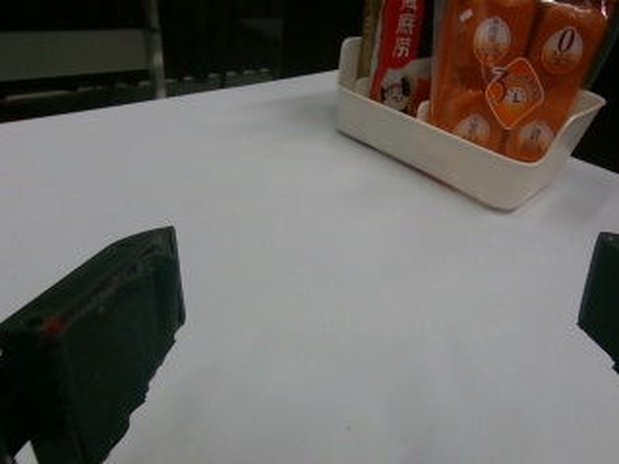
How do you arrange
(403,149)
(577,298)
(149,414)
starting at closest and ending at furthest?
(149,414), (577,298), (403,149)

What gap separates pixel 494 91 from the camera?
13.26 inches

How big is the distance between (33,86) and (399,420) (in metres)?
2.341

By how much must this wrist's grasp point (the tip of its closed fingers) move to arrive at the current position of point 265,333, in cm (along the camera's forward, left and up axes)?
(11.1, 4.2, -4.7)

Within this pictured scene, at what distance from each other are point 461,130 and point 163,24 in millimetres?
2235

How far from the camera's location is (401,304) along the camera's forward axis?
251 mm

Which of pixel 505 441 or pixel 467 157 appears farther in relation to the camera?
pixel 467 157

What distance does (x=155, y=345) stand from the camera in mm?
82

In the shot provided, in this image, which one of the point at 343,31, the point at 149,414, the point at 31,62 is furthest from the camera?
the point at 31,62

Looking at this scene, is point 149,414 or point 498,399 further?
point 498,399

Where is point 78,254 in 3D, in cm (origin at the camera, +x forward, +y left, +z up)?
(25.6, 13.5, -1.3)

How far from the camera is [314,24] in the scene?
140.9 cm

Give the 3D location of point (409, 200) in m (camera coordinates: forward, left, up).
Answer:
(0.357, -0.087, 0.028)

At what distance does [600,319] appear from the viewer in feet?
0.262

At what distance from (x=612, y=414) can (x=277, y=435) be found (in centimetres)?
17.0

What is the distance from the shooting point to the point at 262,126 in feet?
1.468

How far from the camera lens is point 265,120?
0.459m

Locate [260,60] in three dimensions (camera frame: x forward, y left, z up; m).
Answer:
(2.609, 0.298, 1.058)

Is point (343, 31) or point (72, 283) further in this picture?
point (343, 31)

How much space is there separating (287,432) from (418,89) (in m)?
0.337

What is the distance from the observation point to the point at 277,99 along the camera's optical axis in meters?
0.522

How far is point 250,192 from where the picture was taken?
33.6 cm

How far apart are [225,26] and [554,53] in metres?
2.385

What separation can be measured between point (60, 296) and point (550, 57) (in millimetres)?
358

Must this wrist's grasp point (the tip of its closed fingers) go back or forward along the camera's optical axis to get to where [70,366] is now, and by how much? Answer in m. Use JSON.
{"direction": "back", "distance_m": 0.051}

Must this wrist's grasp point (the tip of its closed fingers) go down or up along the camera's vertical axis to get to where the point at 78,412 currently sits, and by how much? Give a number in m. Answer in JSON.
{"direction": "down", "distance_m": 0.019}

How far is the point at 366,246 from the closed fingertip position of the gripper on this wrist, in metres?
0.185
